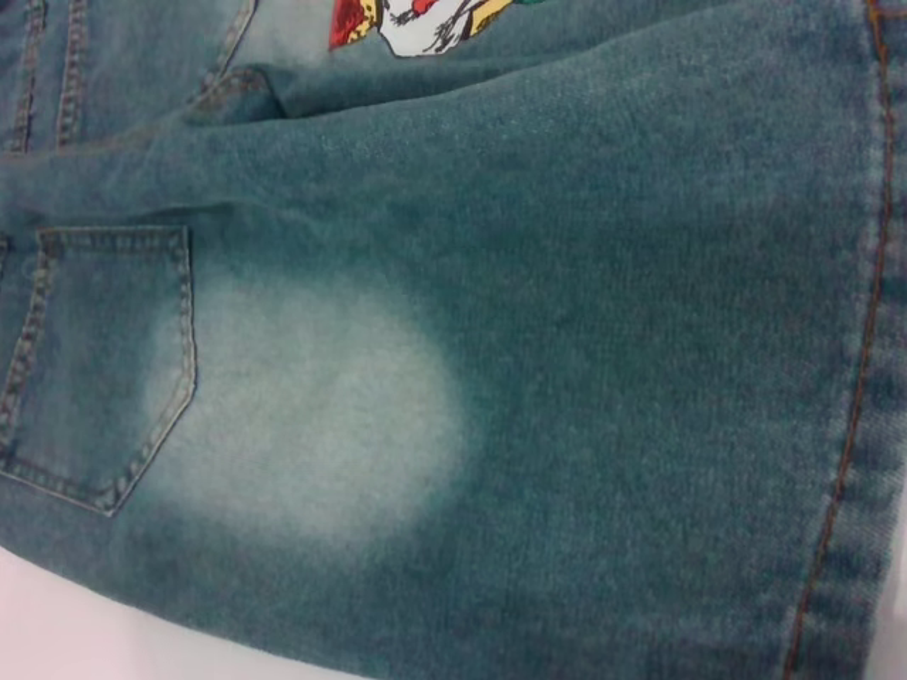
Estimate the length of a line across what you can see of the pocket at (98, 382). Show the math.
Real span ≈ 11.2 cm
Edges: (71, 502), (134, 229)
Apparent span = √((134 - 71)² + (502 - 229)²) = 280 px
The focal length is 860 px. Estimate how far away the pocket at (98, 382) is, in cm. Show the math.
Distance = focal length × real span / apparent span = 860 × 11.2 / 280 = 34.4 cm
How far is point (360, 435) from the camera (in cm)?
27.1
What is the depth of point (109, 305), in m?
0.35
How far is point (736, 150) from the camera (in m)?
0.21
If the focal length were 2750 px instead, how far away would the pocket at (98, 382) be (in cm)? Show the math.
Distance = focal length × real span / apparent span = 2750 × 11.2 / 280 = 110.0 cm
